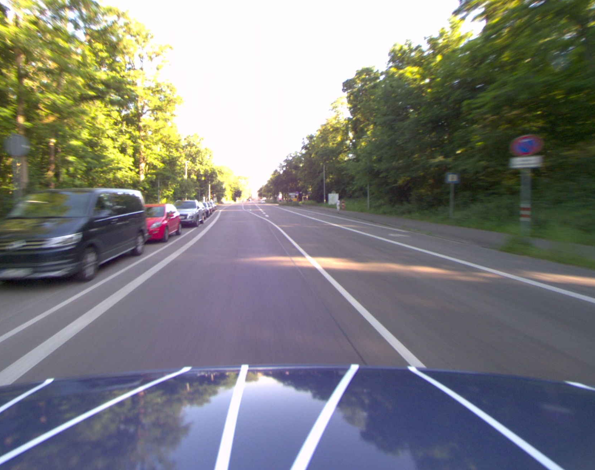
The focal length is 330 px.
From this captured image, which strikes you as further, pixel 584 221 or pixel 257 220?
pixel 257 220

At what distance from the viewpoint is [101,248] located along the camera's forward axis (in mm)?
6452

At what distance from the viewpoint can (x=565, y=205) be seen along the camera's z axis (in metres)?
15.9

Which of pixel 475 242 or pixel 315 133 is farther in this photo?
pixel 315 133

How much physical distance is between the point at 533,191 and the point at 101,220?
19687 millimetres

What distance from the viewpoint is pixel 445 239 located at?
1478 centimetres

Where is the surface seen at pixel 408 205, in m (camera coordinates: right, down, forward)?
(9.36, -2.70, 30.38)

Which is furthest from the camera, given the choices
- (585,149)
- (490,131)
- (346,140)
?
(346,140)

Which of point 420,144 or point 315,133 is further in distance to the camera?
point 315,133

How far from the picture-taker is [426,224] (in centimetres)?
2225

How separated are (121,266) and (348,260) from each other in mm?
6060

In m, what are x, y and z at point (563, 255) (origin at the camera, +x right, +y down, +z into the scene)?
(6.64, 0.45, 9.68)

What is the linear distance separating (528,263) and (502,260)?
22.0 inches

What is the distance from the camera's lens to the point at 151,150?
3189cm

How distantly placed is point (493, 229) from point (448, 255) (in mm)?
7475

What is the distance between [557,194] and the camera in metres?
16.3

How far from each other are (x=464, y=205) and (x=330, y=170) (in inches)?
1859

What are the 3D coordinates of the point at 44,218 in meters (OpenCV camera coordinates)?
(-5.98, -0.35, 6.78)

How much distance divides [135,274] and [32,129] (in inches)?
497

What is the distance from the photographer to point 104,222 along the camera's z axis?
20.2 ft

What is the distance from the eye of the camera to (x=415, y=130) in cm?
2394

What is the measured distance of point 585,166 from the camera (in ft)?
51.9

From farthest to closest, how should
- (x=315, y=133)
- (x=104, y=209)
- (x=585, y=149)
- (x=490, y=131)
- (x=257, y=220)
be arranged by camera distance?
(x=315, y=133) → (x=257, y=220) → (x=490, y=131) → (x=585, y=149) → (x=104, y=209)
